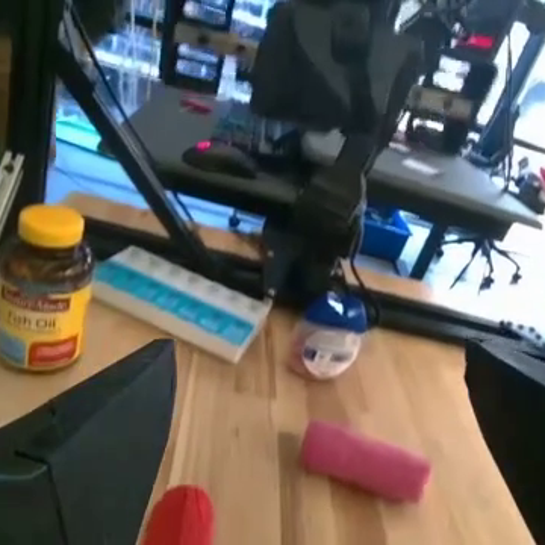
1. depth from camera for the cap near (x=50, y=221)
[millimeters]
Around 381 millimeters.
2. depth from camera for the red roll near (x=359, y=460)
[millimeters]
Around 410 millimeters.
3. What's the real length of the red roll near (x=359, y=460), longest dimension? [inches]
Approximately 4.2 inches.
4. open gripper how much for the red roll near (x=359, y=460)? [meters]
Close to 0.040 meters.
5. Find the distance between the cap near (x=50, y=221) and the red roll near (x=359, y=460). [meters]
roughly 0.317 meters
